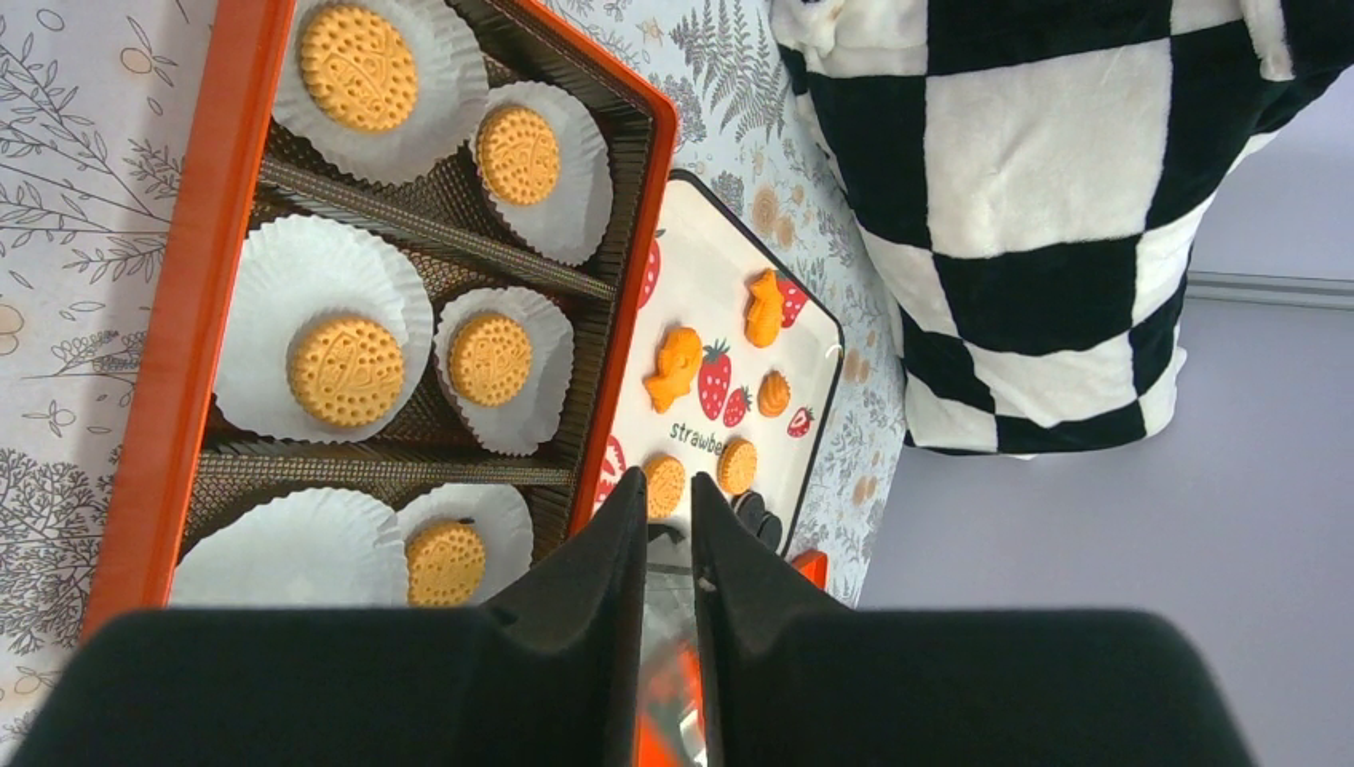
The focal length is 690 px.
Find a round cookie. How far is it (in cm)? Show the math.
Location: (345, 368)
Opposite edges: (292, 353), (400, 389)
Apparent size = √((400 - 292)² + (389 - 353)²) = 114 px
Actual size ≈ 4.7 cm
Depth = focal length × actual size / apparent size = 690 × 4.7 / 114 = 28.4 cm
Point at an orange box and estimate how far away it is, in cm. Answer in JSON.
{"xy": [534, 43], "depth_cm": 32.2}
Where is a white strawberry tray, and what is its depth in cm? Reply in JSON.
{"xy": [708, 256], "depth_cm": 51.5}
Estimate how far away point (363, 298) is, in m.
0.298
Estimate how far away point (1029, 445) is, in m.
0.847
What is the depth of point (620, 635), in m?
0.090
